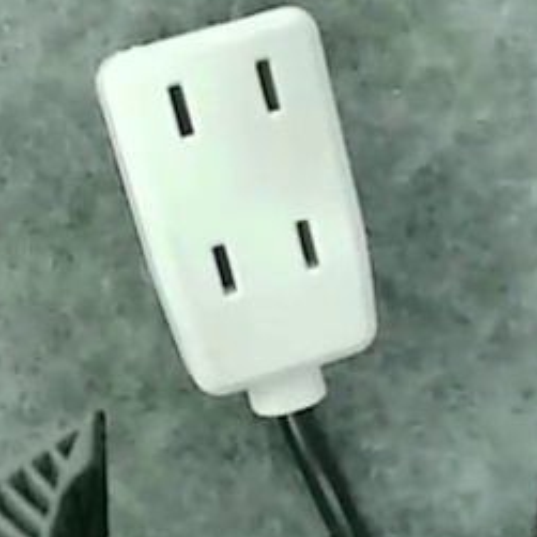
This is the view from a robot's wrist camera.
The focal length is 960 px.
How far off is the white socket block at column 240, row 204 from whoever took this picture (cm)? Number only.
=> 13
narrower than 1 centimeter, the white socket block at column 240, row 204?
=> no
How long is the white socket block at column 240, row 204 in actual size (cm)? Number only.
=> 6
